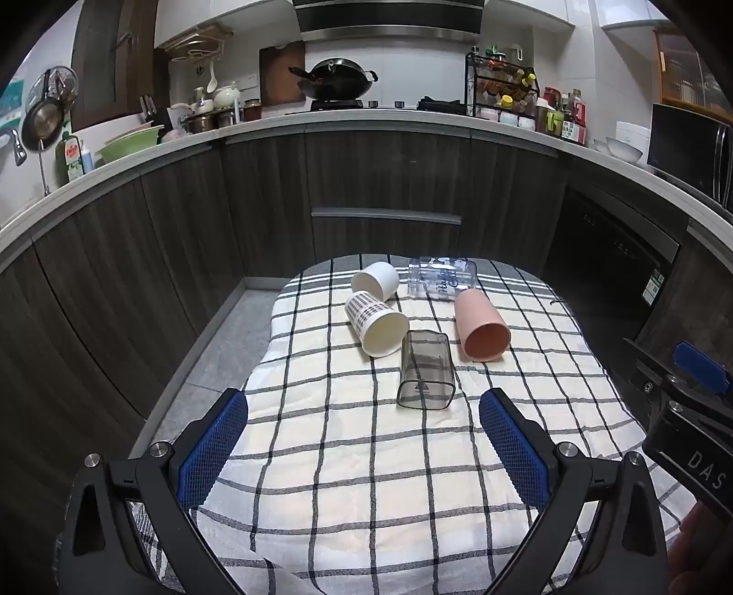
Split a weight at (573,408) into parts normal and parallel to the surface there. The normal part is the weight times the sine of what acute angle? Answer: 90°
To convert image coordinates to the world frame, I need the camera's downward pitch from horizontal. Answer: 36°
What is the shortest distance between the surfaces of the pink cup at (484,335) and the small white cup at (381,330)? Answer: 7.2 cm
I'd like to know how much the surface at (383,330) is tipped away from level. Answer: 83°
